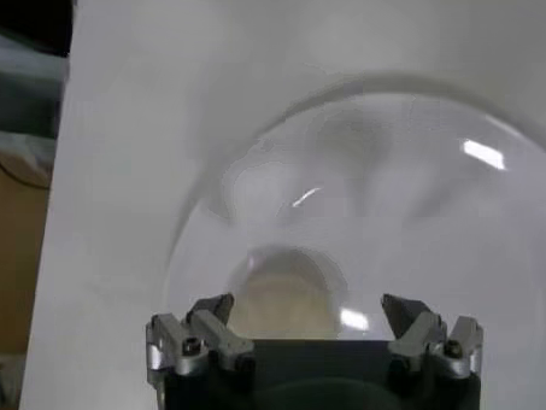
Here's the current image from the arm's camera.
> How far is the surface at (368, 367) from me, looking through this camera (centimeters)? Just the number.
14.6
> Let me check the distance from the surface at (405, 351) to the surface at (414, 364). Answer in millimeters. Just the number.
6
